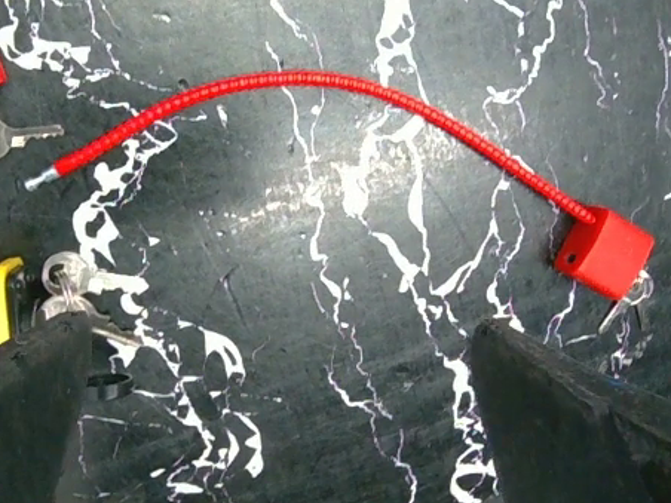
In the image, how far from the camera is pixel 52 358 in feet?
0.405

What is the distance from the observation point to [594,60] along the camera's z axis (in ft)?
0.930

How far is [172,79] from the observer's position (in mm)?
236

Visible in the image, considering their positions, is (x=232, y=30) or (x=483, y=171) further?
(x=483, y=171)

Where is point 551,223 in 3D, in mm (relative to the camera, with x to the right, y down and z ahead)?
(98, -13, 302)

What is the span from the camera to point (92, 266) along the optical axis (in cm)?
24.7

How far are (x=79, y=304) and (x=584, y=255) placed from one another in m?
0.215

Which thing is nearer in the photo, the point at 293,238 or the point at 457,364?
the point at 293,238

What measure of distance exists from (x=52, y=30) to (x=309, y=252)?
0.130m

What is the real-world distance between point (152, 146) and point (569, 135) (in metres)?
0.180

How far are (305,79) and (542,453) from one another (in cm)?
17.4

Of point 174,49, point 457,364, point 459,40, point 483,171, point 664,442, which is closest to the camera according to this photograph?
point 664,442

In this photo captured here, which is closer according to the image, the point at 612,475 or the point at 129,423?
the point at 612,475

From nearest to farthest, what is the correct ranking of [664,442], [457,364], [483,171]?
[664,442] → [483,171] → [457,364]

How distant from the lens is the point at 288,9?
240 millimetres

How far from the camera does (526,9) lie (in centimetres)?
26.8

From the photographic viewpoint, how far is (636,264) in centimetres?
29.9

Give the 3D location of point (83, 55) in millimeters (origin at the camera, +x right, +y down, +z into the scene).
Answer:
(-91, -70, 224)

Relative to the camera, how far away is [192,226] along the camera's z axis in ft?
0.834

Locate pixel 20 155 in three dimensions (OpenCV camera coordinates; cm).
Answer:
(-11.6, -3.6, 22.8)

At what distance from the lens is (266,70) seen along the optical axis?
0.245 meters

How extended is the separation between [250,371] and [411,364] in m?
0.077

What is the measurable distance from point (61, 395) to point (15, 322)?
11.5cm
